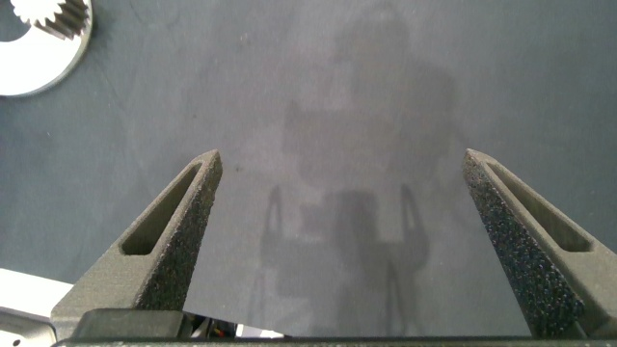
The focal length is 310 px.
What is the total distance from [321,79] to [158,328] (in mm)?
231

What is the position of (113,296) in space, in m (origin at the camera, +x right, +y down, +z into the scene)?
(-0.043, 0.026, 0.066)

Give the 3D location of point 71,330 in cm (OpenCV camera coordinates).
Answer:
(-4.9, 3.2, 6.3)

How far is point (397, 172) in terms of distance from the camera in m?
0.251

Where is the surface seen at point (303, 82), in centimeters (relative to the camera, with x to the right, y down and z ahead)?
(-0.8, -7.7, 26.1)

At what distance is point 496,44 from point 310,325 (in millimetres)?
271

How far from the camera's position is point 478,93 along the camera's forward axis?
9.84 inches

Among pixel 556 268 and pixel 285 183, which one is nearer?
pixel 556 268

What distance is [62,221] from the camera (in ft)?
0.890

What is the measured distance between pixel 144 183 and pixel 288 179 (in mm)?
125

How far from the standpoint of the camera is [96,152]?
0.272m

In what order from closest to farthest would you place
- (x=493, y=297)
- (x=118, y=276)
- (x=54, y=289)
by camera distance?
(x=118, y=276), (x=493, y=297), (x=54, y=289)

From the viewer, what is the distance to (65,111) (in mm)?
277

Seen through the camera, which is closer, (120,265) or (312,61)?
(120,265)

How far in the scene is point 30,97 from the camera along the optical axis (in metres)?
0.280

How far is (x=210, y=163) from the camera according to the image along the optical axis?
113mm

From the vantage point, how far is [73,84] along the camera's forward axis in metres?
0.278

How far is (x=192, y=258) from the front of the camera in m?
0.099

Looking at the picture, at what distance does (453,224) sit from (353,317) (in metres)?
0.109

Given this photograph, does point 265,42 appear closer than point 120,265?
No

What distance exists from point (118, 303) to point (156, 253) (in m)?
0.014

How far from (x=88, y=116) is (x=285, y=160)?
0.596ft

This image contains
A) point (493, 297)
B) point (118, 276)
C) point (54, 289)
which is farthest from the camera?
point (54, 289)
